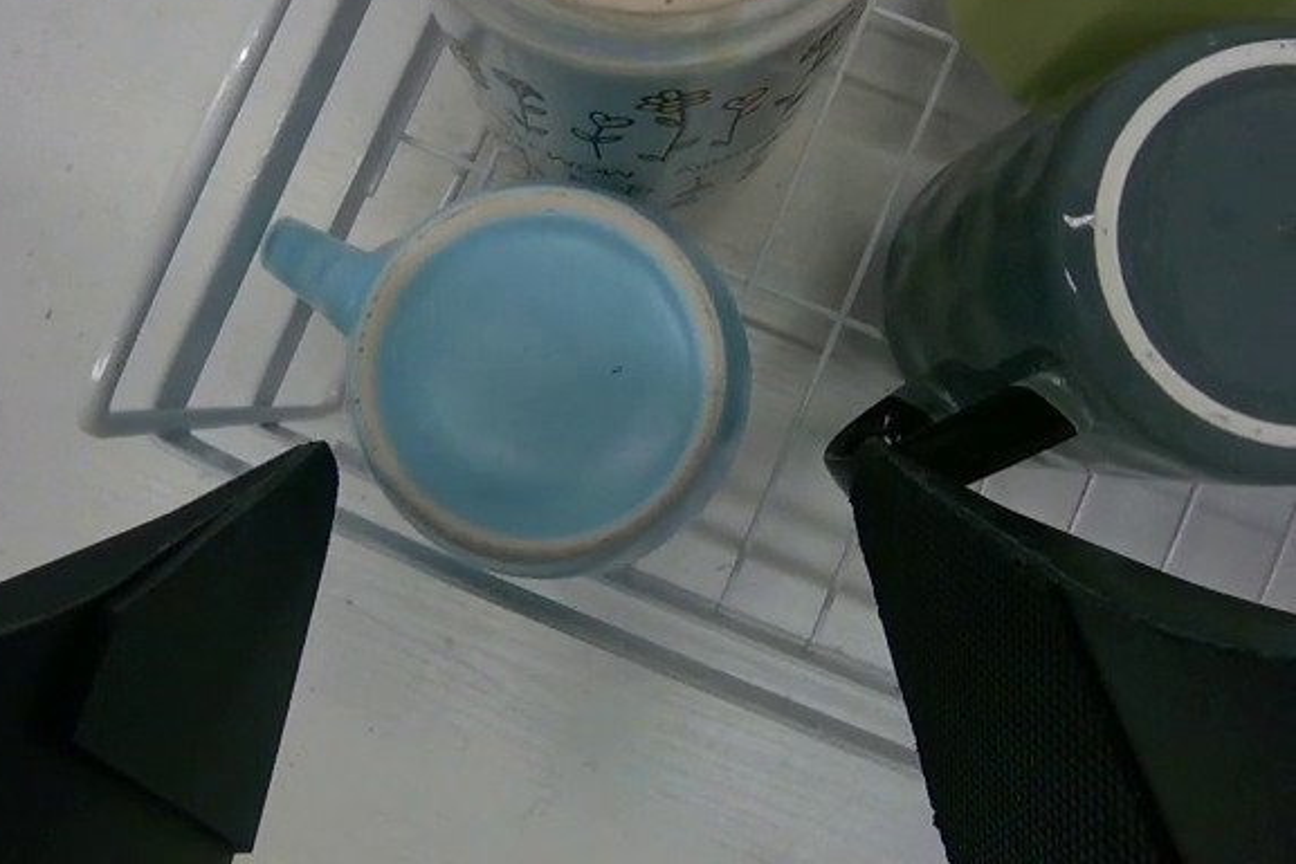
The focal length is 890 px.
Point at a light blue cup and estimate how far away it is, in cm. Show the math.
Location: (549, 371)
Endpoints: (489, 193), (544, 575)
Size in the image = √((544 − 489)² + (575 − 193)²) = 386 px
Actual size ≈ 5.9 cm
Depth = focal length × actual size / size in the image = 890 × 5.9 / 386 = 13.6 cm
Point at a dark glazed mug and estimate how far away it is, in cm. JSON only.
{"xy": [1094, 270], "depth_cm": 15.0}
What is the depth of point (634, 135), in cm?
15.9
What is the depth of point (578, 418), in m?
0.132
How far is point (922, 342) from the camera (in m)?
0.212
